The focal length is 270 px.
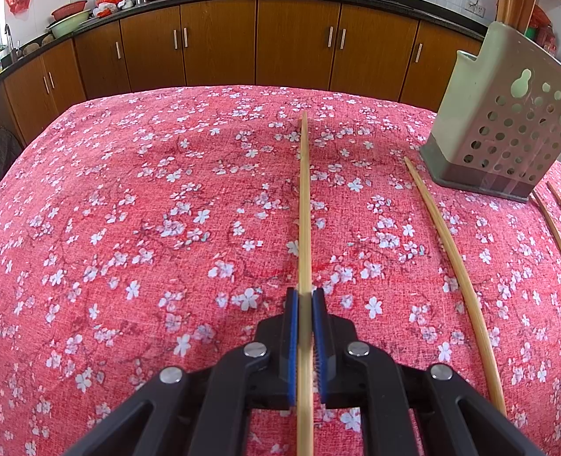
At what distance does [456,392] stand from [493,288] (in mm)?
121

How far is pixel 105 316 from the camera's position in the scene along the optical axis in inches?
4.51

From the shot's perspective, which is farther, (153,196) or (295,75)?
(295,75)

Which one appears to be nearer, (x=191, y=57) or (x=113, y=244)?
(x=113, y=244)

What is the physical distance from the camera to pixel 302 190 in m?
0.17

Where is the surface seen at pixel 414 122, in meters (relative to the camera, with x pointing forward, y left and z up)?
(0.254, -0.144, 0.118)

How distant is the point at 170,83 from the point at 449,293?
1.56 meters

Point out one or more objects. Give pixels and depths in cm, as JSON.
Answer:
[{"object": "long bamboo chopstick", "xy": [304, 209], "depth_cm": 15.9}, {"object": "grey utensil holder", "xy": [510, 121], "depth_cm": 13.4}, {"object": "red flowered tablecloth", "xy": [128, 231], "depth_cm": 15.0}]

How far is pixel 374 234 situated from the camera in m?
0.15

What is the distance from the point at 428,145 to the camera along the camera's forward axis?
0.684 feet

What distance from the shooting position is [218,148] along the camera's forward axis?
0.21 m

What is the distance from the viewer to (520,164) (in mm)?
160

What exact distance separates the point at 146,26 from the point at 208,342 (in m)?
1.54

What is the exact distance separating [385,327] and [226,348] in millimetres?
77

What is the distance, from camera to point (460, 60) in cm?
14.0

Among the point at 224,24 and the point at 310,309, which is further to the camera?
the point at 224,24

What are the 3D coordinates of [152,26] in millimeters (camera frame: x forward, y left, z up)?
(971, 677, 1021)

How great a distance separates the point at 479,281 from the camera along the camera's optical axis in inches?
5.24
